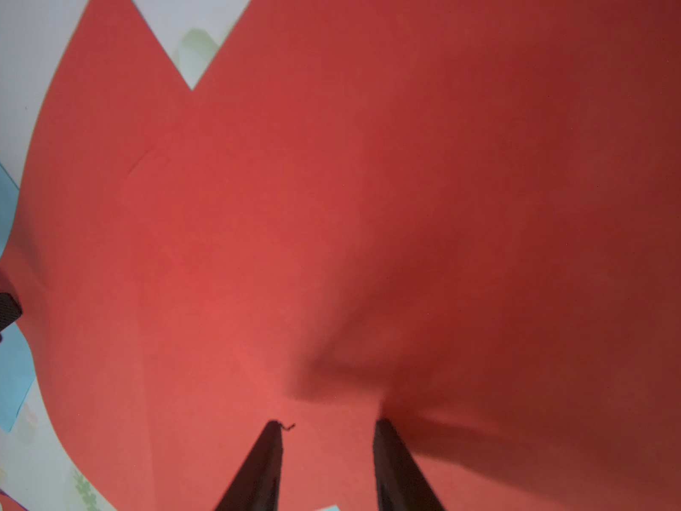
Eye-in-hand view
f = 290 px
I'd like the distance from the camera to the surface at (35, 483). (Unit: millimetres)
232 mm
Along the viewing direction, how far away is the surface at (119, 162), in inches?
4.7 in
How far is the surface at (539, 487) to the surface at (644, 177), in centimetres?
8.5 cm
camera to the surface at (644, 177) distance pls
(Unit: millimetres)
67 mm
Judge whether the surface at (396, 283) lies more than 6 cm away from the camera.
yes
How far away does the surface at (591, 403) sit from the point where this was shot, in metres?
0.078 m
